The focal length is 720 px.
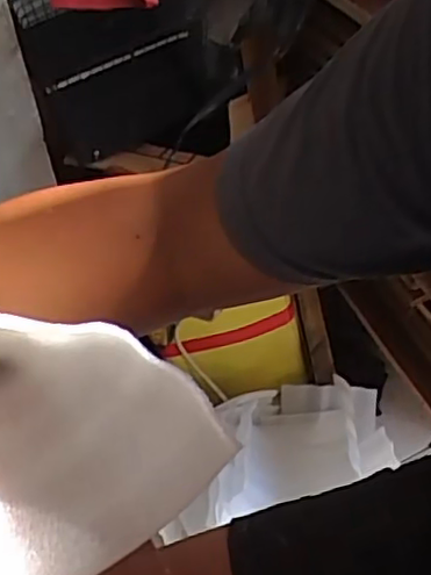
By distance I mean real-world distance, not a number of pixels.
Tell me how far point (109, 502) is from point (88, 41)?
1.921 feet

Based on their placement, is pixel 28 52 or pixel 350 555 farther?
pixel 28 52

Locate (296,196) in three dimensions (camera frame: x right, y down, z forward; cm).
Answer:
(3.9, -4.3, 34.2)

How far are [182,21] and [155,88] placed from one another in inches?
4.22

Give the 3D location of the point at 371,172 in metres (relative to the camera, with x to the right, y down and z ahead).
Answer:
(0.070, -0.052, 0.324)

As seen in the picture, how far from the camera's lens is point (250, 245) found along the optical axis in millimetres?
362

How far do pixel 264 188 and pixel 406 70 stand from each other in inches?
3.58

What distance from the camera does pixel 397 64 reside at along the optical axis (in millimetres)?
292

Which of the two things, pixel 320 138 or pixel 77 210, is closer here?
pixel 320 138

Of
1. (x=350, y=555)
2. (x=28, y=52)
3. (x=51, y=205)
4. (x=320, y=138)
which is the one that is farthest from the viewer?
(x=28, y=52)

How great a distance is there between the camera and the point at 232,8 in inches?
35.54

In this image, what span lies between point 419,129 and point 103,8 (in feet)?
1.84

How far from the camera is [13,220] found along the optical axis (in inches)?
16.02

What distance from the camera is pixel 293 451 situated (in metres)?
1.22

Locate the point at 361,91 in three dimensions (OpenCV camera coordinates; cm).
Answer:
(6.3, -8.4, 30.9)

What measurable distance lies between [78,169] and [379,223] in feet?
2.10

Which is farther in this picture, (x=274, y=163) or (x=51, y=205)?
(x=51, y=205)

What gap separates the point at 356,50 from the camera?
322 millimetres

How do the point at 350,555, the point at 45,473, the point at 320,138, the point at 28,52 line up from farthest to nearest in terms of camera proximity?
the point at 28,52 > the point at 350,555 > the point at 45,473 > the point at 320,138

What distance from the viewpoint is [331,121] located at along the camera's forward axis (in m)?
0.32

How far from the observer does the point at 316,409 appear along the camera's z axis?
4.280 feet

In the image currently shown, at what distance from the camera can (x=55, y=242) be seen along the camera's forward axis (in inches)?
15.74

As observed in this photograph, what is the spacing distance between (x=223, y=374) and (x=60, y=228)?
0.83 meters
